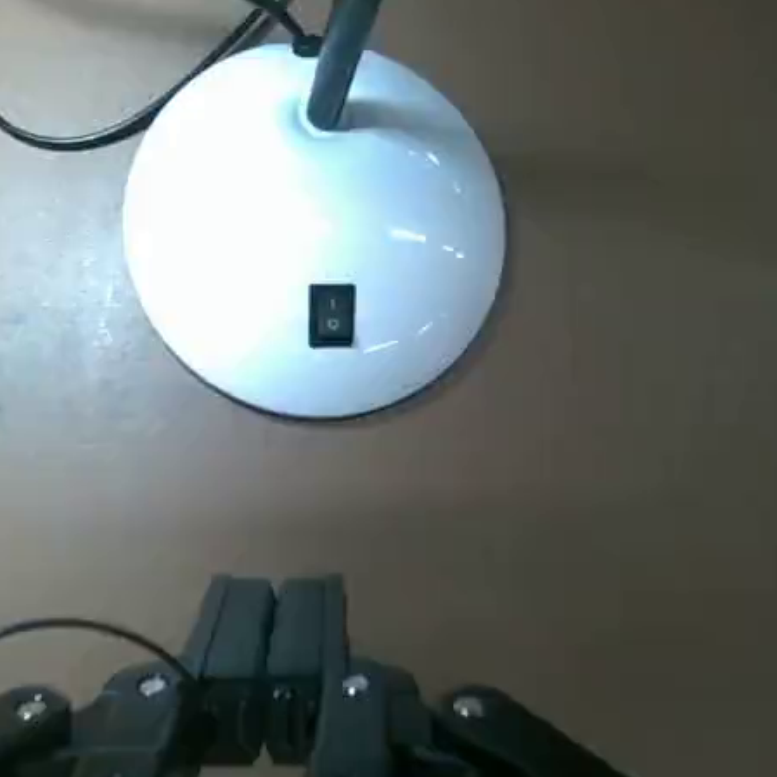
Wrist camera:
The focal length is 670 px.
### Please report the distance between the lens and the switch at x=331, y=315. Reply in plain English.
That's 22.0 cm.

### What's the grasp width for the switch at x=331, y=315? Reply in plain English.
I'd put it at 1.5 cm.

